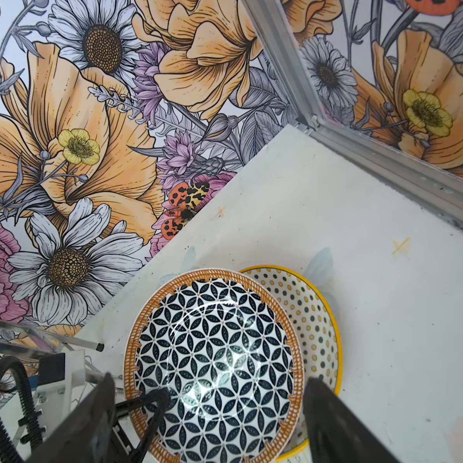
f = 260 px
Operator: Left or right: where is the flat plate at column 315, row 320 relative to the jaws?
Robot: Right
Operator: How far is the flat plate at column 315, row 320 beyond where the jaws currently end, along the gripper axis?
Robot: 16.7 centimeters
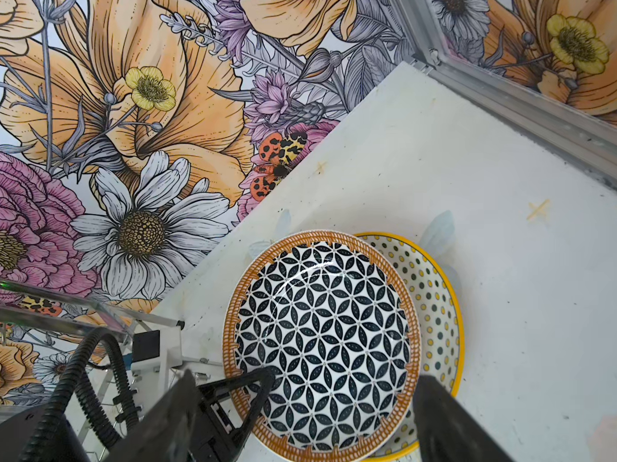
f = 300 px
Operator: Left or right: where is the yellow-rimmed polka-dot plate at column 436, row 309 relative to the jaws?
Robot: Right
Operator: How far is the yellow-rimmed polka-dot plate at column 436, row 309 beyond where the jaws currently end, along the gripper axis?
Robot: 15.3 centimeters
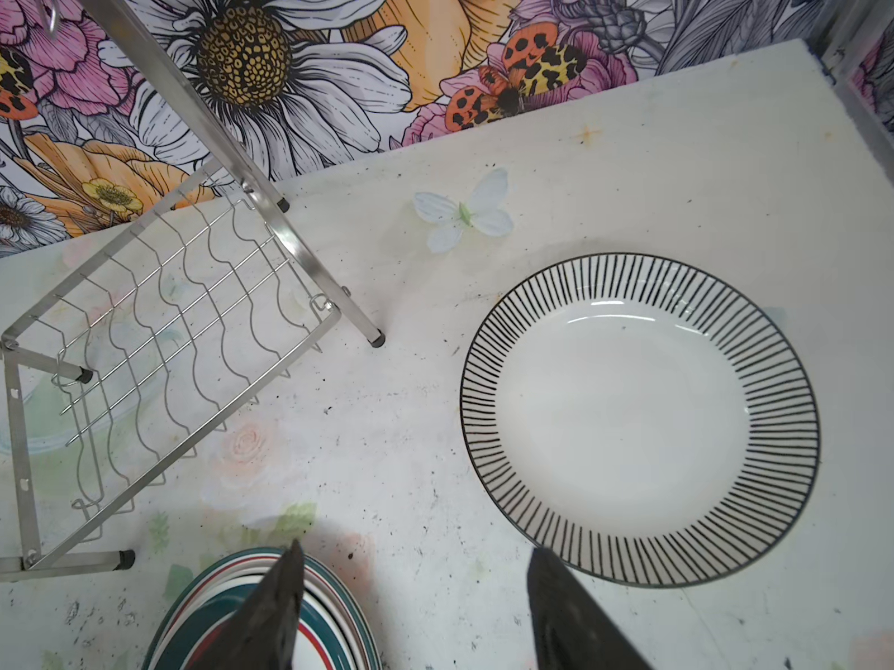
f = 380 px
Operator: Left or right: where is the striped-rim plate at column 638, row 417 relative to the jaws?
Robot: Right
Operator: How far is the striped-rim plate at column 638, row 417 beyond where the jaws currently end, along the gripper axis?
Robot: 15.3 centimeters
